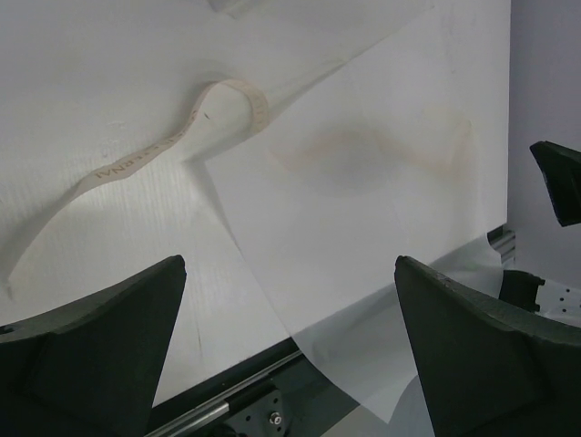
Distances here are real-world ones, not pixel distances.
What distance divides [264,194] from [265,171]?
0.083ft

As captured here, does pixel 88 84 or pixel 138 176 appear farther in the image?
pixel 138 176

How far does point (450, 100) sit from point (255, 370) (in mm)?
572

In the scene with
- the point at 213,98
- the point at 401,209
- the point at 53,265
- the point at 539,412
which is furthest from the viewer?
the point at 401,209

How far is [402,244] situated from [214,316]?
35.1 centimetres

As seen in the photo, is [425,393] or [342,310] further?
[342,310]

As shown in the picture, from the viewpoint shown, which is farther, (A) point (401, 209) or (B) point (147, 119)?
(A) point (401, 209)

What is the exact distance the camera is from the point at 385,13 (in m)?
0.516

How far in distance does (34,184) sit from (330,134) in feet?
1.059

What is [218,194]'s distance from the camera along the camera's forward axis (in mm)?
364

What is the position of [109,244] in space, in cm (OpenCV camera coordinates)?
(-15.3, 2.2, 30.1)

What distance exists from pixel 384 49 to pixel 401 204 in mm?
236

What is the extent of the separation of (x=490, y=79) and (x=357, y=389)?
685 mm

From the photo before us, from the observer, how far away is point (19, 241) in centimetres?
25.9

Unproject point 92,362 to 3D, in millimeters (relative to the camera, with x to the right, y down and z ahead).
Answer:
(-46, 33, 82)

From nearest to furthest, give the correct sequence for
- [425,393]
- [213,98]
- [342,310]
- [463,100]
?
[425,393] → [213,98] → [342,310] → [463,100]

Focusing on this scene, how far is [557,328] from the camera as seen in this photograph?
7.4 centimetres

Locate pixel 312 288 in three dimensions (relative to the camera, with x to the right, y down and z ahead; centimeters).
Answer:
(2.9, 9.2, 46.8)

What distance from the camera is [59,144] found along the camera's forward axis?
27.2cm

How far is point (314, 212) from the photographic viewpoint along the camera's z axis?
0.456 m

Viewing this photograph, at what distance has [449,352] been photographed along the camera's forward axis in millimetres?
96

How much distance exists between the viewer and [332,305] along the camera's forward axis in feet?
1.625

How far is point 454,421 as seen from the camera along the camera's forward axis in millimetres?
94
